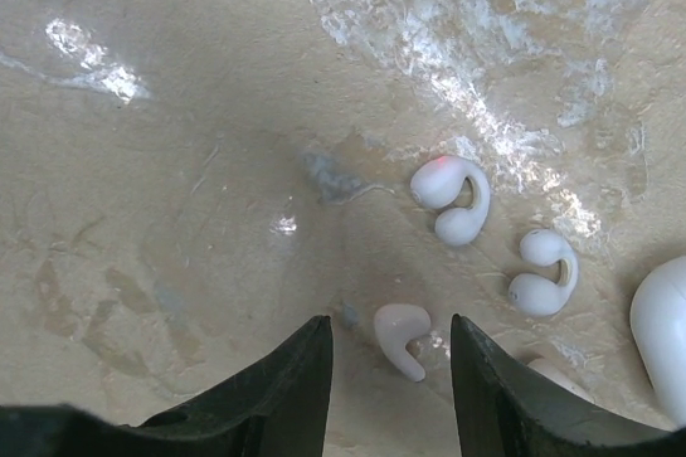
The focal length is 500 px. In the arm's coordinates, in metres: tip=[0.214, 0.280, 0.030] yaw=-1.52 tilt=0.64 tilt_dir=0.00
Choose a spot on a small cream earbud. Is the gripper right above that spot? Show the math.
Small cream earbud: pixel (437, 184)
Where the gripper would land: (388, 305)
Error right in the picture ≈ 0.013 m
Error up in the picture ≈ 0.042 m
Picture right, in the arm's axes = (cos(yaw), sin(yaw)) = (cos(-1.52), sin(-1.52)) = (0.051, -0.999)
Picture up, in the arm's axes = (-sin(yaw), cos(yaw)) = (0.999, 0.051)
Move = error right × picture right + error up × picture up = 0.013 × (0.051, -0.999) + 0.042 × (0.999, 0.051) = (0.043, -0.011) m
New position = tip + move = (0.214, 0.280) + (0.043, -0.011) = (0.257, 0.269) m
Distance to move = √(0.043² + (-0.011)²) = 0.044 m
Lined up (within 0.02 m)? 0.044 ≥ 0.02, so no
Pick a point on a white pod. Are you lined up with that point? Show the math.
White pod: pixel (400, 322)
Where the gripper would land: (388, 305)
Error right in the picture ≈ 0.004 m
Error up in the picture ≈ -0.006 m
Picture right, in the arm's axes = (cos(yaw), sin(yaw)) = (cos(-1.52), sin(-1.52)) = (0.051, -0.999)
Picture up, in the arm's axes = (-sin(yaw), cos(yaw)) = (0.999, 0.051)
Move = error right × picture right + error up × picture up = 0.004 × (0.051, -0.999) + (-0.006) × (0.999, 0.051) = (-0.006, -0.004) m
New position = tip + move = (0.214, 0.280) + (-0.006, -0.004) = (0.208, 0.276) m
Distance to move = √((-0.006)² + (-0.004)²) = 0.007 m
Lined up (within 0.02 m)? 0.007 < 0.02, so yes
